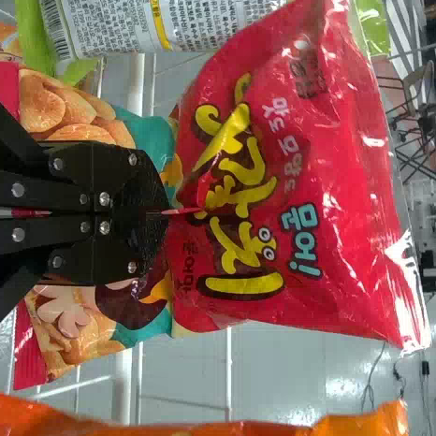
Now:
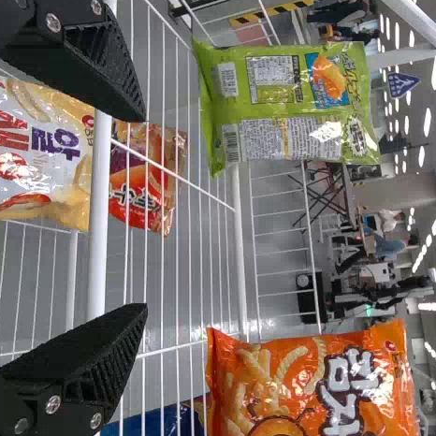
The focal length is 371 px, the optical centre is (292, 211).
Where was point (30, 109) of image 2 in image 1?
out of view
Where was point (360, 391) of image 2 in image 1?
out of view
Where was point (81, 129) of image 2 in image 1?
out of view
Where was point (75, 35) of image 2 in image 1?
moved
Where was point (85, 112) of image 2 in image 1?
out of view
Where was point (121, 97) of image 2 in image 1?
moved
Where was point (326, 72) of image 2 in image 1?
out of view
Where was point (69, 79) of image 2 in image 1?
moved
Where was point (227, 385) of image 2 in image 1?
out of view
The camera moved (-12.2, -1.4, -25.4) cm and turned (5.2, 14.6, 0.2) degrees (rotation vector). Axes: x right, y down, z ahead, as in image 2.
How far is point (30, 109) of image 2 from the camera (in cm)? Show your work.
Same point in image 1: out of view, so can't triangulate
Depth ≈ 41.9 cm
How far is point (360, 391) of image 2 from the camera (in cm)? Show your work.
Same point in image 1: out of view, so can't triangulate
Depth ≈ 37.2 cm
